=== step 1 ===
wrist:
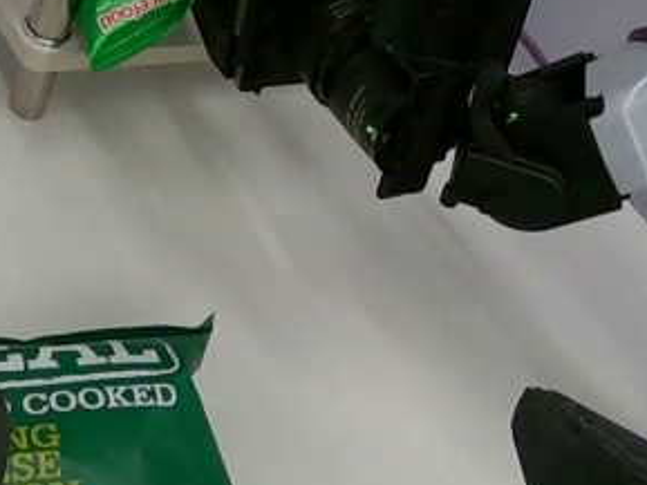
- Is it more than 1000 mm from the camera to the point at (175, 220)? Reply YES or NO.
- NO.
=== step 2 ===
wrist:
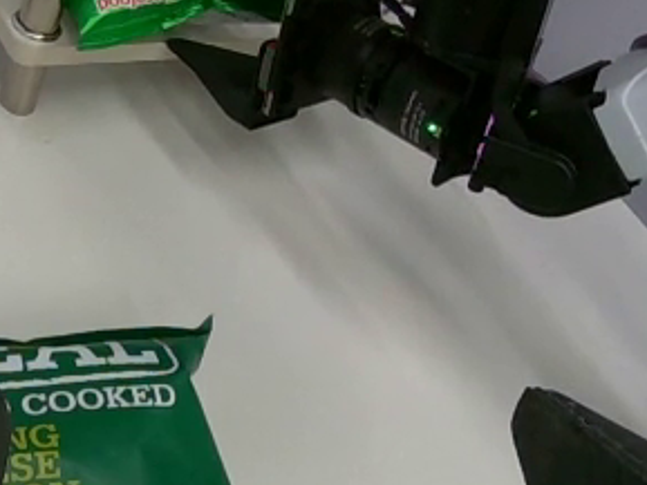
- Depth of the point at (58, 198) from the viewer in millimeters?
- 547 mm.
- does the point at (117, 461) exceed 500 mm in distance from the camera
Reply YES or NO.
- NO.
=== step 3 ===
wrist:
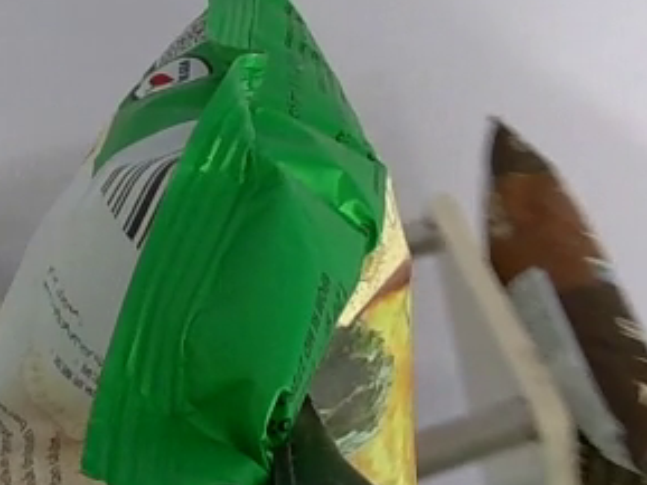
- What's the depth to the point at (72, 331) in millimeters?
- 134 mm.
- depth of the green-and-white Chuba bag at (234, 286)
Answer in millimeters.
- 108 mm.
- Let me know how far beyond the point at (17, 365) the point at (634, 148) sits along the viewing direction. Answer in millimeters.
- 616 mm.
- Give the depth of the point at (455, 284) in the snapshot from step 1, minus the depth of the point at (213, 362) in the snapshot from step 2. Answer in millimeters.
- 150 mm.
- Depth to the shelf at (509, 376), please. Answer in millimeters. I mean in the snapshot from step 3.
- 476 mm.
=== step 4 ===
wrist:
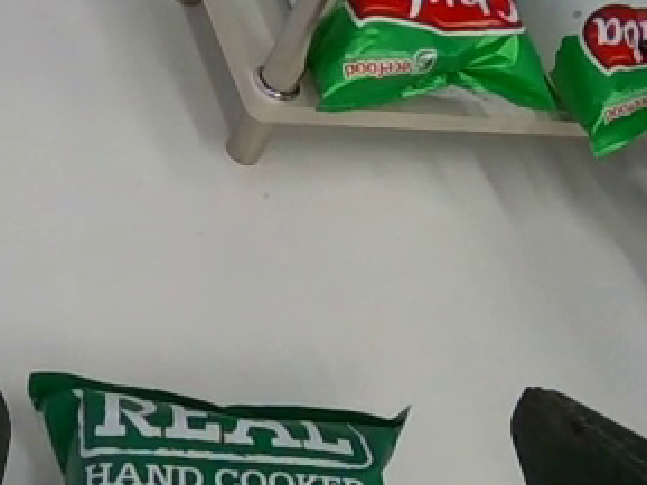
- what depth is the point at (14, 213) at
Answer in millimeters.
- 490 mm.
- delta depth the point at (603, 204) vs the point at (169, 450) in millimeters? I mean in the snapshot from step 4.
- 375 mm.
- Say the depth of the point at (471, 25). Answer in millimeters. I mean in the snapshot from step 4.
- 546 mm.
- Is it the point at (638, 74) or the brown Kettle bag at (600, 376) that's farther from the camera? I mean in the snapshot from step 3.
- The point at (638, 74).
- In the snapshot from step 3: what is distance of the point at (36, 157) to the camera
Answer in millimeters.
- 633 mm.
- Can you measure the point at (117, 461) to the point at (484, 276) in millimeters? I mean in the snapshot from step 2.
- 400 mm.
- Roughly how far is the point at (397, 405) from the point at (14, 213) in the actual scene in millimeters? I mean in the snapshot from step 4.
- 250 mm.
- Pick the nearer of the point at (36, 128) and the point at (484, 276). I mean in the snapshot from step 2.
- The point at (36, 128).
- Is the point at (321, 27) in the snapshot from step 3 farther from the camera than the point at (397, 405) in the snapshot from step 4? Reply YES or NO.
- YES.
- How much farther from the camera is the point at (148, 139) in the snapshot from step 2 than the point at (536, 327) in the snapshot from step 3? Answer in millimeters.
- 126 mm.
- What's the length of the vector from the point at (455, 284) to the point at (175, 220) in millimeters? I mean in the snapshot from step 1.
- 222 mm.
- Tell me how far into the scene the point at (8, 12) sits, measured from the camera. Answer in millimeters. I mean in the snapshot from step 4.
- 587 mm.
